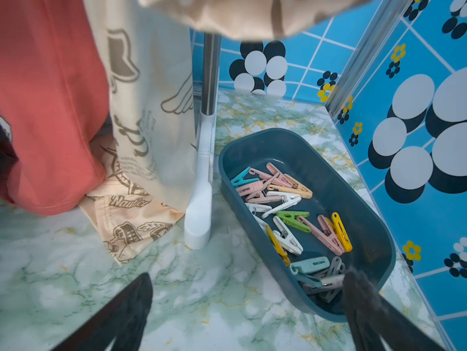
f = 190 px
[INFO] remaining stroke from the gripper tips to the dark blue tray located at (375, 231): 0.149 m
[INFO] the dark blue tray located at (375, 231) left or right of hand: right
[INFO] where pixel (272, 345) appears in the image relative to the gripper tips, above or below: below
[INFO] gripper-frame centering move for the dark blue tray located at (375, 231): right 0.183 m / down 0.104 m
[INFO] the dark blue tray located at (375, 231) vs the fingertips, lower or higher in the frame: higher
